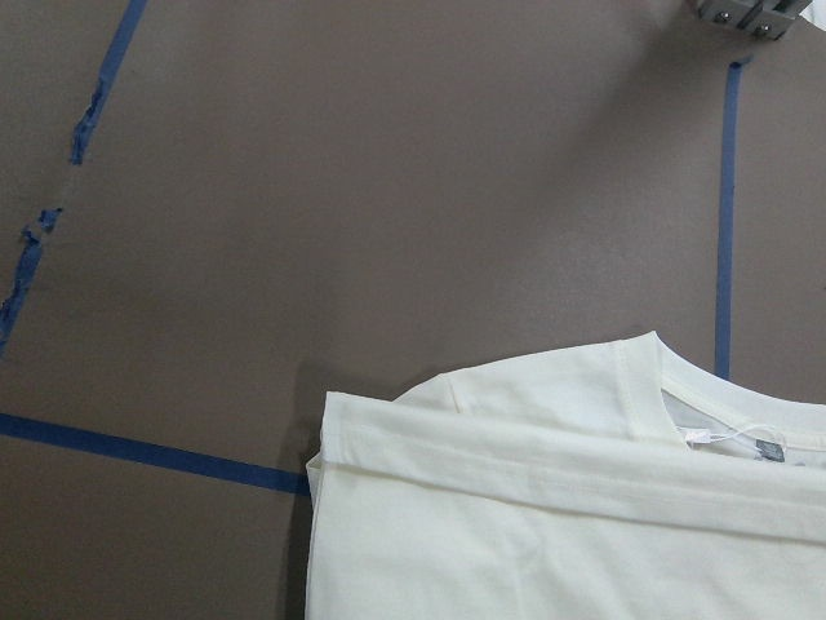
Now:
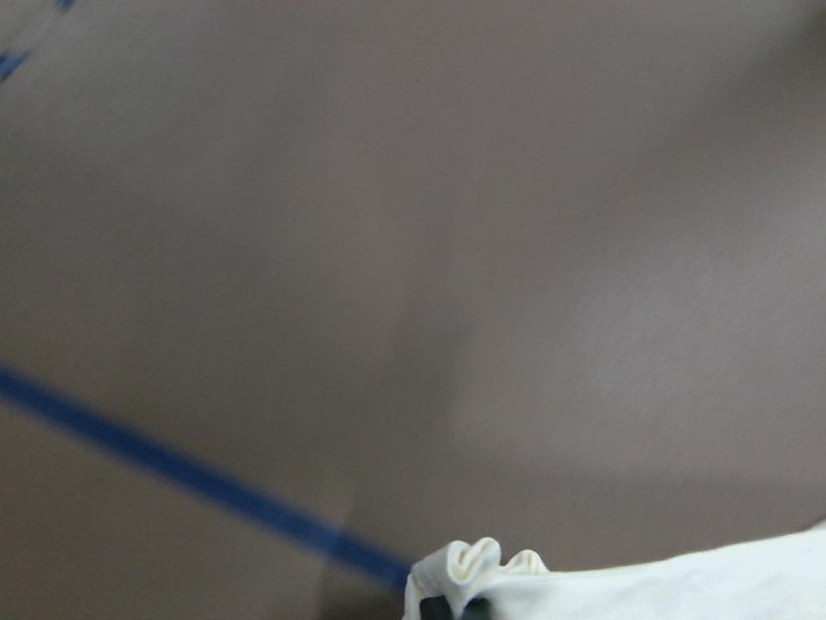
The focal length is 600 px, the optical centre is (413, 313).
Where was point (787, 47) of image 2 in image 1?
[633, 80]
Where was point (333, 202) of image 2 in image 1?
[321, 282]
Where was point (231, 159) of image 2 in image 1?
[238, 265]
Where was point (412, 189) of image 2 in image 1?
[375, 259]
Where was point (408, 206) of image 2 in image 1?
[375, 273]
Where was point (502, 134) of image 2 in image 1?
[432, 201]
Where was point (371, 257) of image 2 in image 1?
[357, 318]
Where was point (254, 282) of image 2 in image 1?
[279, 355]
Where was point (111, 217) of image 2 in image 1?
[163, 330]
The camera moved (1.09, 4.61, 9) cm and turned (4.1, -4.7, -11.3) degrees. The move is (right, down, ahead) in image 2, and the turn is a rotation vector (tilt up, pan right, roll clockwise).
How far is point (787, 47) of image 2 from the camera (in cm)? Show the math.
Match in image 1: (633, 80)
Lens distortion: small
With the camera's turn undone = (633, 80) rotated by (-4.1, 4.7, 11.3) degrees = (723, 173)
Shift in y = 173 - 47 = 126 px
Pixels from centre = 173 - 313 = -140 px
Depth = (focal length * move down - pixels from centre * move ahead) / shift = (600 * 4.61 - (-140) * 9) / 126 = (2766 - (-1260)) / 126 = 4026 / 126 = 32.0 cm
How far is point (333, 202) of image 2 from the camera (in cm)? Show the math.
Match in image 1: (321, 282)
Lens distortion: small
With the camera's turn undone = (321, 282) rotated by (-4.1, 4.7, 11.3) degrees = (374, 312)
Shift in y = 312 - 202 = 110 px
Pixels from centre = 312 - 313 = -1 px
Depth = (focal length * move down - pixels from centre * move ahead) / shift = (600 * 4.61 - (-1) * 9) / 110 = (2766 - (-9)) / 110 = 2775 / 110 = 25.2 cm
